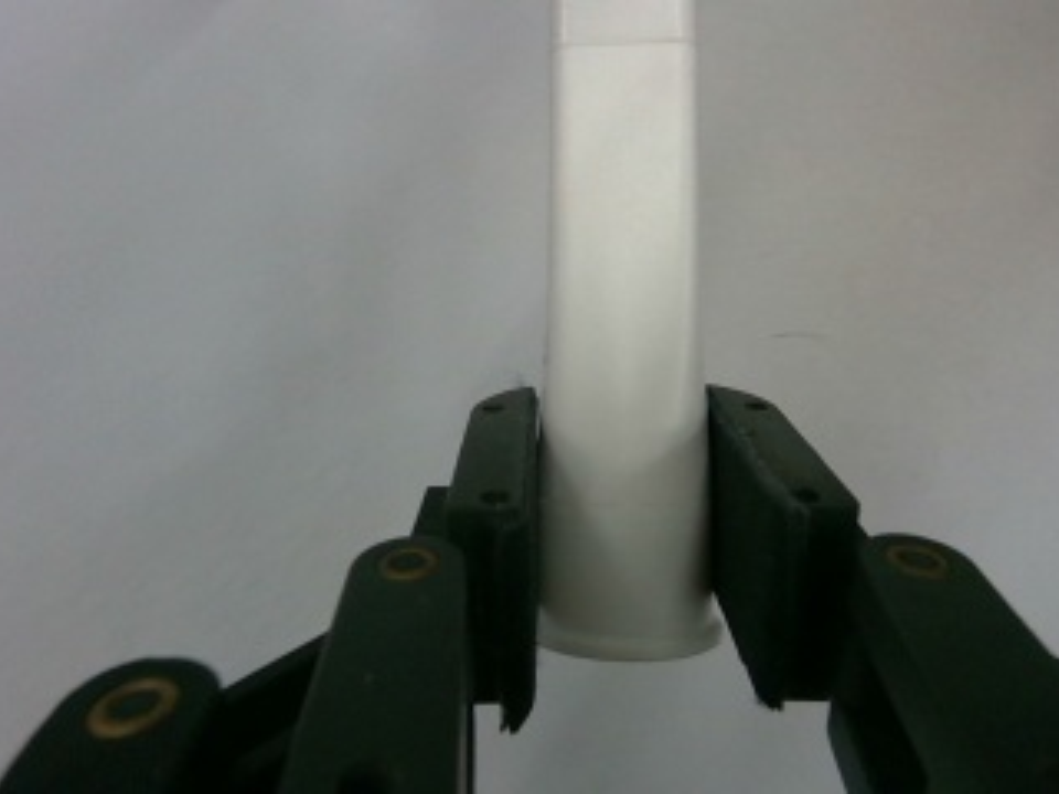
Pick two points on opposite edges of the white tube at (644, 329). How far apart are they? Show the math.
Real size ≈ 1.6 cm
Edges: (551, 329), (696, 329)
Size in the image = 696 − 551 = 145 px
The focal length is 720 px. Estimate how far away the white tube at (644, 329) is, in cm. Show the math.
Depth = focal length × real size / size in the image = 720 × 1.6 / 145 = 7.9 cm
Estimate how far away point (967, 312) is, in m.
0.190
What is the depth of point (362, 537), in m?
0.152
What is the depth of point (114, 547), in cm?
14.3
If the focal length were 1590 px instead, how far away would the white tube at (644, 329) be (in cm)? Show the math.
Depth = focal length × real size / size in the image = 1590 × 1.6 / 145 = 17.5 cm
